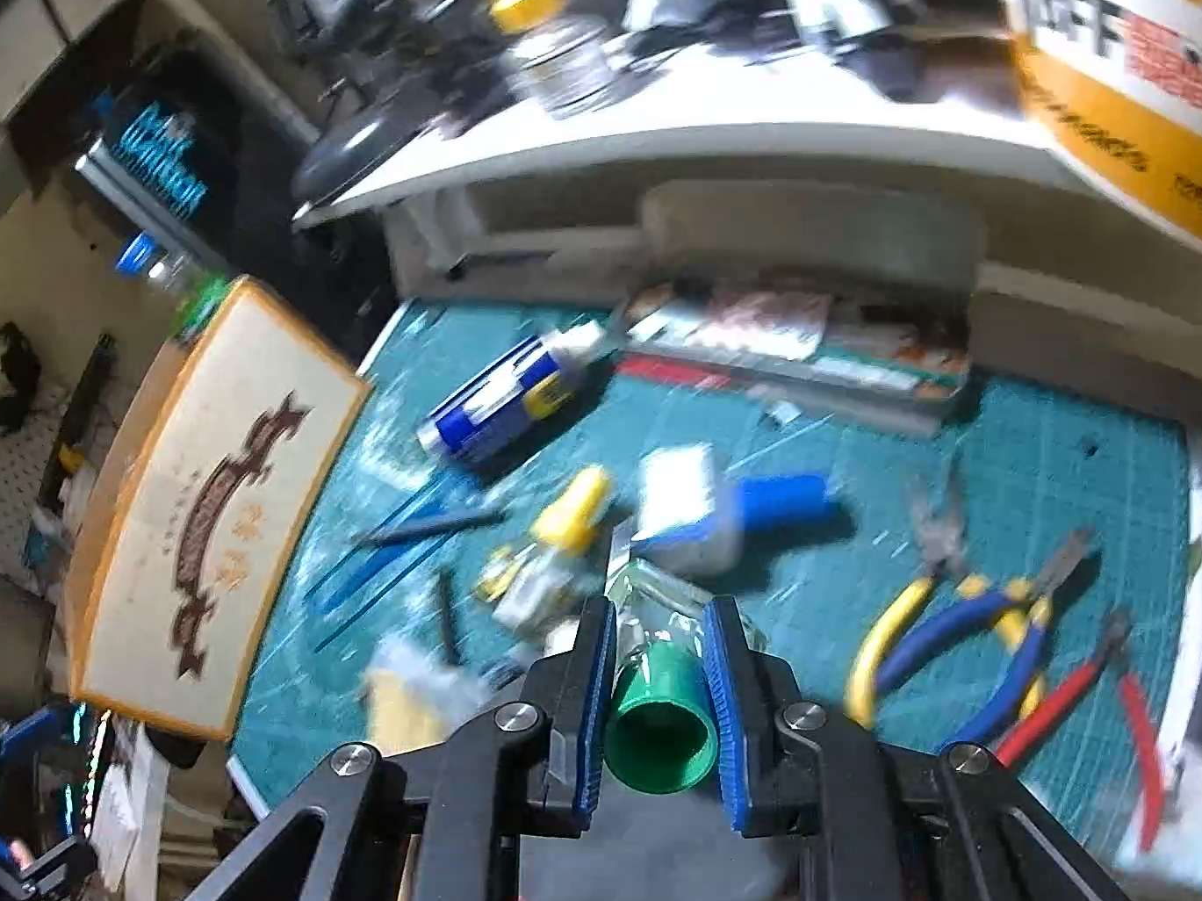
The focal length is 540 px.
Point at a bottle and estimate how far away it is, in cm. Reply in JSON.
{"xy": [536, 378], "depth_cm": 29.1}
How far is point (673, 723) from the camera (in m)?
0.11
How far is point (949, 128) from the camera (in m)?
0.13
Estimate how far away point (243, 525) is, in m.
0.33
